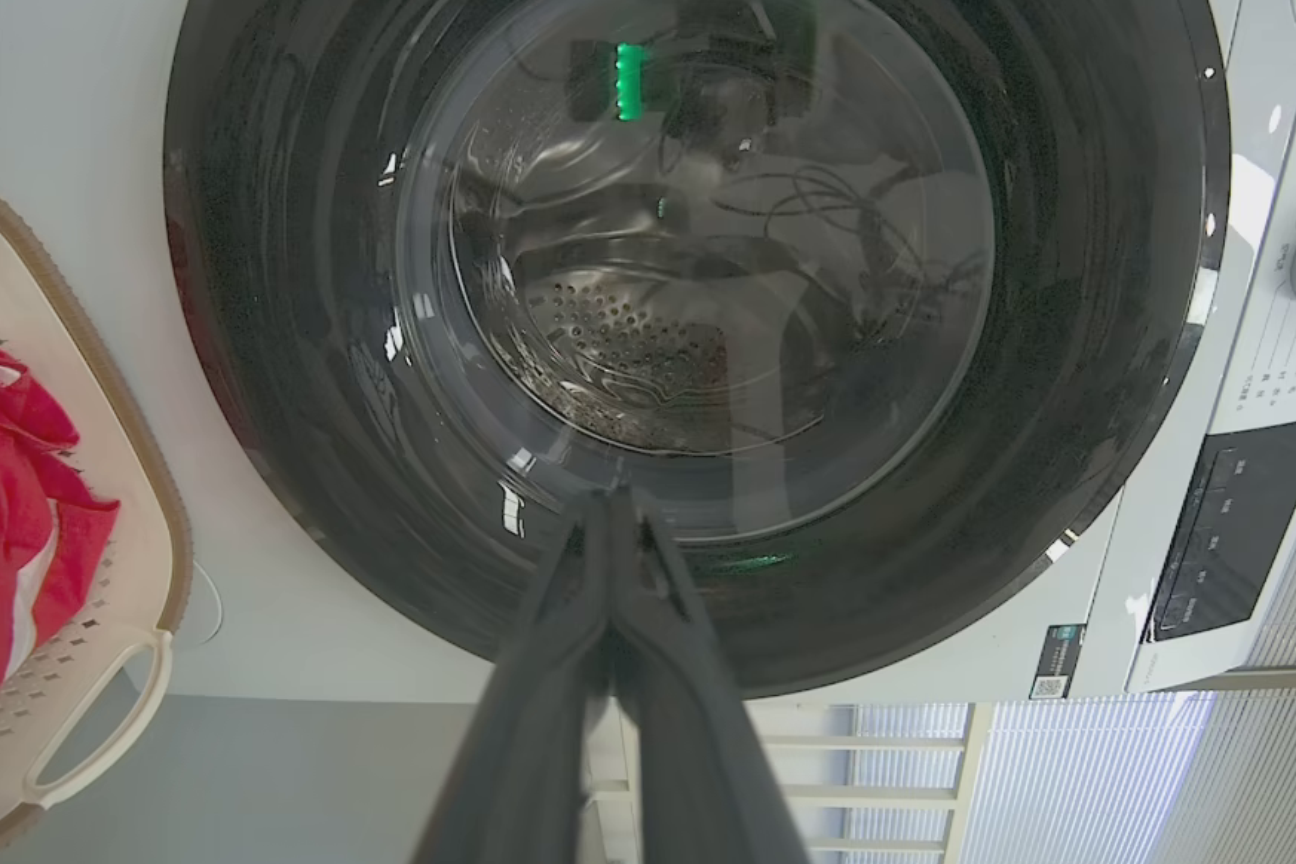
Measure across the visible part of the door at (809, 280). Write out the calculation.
Physical size ~ 41.8 cm
Endpoints: (195, 280), (1194, 280)
Apparent size = 1194 - 195 = 999 px
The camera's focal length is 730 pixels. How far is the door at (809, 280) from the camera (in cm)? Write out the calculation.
Distance = focal length * physical size / apparent size = 730 * 41.8 / 999 = 30.5 cm
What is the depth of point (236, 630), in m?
0.47
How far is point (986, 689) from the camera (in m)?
0.44
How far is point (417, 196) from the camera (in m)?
0.34
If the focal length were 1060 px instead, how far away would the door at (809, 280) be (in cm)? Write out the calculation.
Distance = focal length * physical size / apparent size = 1060 * 41.8 / 999 = 44.4 cm
